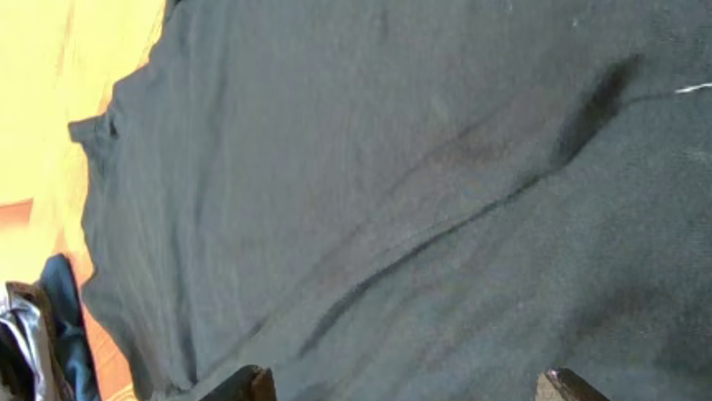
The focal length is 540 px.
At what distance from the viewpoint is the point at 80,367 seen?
737 mm

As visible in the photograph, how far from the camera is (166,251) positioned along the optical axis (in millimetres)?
433

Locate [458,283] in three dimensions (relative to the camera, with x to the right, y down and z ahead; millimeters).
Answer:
(37, 30, 190)

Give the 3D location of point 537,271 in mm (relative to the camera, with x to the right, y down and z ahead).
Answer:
(57, 22, 162)

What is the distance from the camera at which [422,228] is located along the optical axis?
0.201 meters

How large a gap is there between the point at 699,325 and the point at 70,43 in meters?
0.661

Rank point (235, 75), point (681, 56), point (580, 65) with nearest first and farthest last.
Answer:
point (681, 56) → point (580, 65) → point (235, 75)

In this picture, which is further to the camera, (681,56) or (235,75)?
(235,75)

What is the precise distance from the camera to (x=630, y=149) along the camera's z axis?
0.134 metres

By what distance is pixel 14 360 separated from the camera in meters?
0.711

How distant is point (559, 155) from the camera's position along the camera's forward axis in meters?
0.151

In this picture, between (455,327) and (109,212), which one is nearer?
(455,327)

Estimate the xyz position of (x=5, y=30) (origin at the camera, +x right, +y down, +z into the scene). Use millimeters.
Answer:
(-367, -179, 594)

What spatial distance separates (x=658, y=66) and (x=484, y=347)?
106 mm

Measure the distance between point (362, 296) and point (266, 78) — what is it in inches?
4.84

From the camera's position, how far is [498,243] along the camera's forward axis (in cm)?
17.3

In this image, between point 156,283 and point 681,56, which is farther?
point 156,283

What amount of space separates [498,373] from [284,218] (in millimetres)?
142

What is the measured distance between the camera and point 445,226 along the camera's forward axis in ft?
0.629

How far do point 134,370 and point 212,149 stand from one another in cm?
32.4

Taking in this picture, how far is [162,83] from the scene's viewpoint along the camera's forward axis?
39.8 centimetres

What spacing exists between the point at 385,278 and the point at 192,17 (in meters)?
0.220

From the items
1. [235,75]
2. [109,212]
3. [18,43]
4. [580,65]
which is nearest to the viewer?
[580,65]
